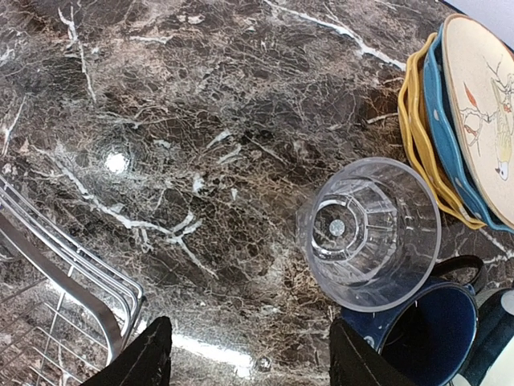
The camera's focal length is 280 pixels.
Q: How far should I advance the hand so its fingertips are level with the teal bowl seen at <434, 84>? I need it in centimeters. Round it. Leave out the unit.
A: 11
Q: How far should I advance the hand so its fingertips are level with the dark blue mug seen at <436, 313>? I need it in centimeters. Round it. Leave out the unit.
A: 5
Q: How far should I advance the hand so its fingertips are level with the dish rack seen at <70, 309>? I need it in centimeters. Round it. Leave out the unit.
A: 8
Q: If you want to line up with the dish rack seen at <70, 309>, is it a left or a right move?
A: left
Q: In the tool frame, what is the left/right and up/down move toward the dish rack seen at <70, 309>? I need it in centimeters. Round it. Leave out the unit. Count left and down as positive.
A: [17, 11]
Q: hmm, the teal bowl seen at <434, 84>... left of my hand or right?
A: right
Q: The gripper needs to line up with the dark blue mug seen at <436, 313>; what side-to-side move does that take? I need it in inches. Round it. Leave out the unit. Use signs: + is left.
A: -6
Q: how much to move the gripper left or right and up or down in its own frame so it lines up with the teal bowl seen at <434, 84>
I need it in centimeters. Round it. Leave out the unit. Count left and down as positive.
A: [-13, -9]
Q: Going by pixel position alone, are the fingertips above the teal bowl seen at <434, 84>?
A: no
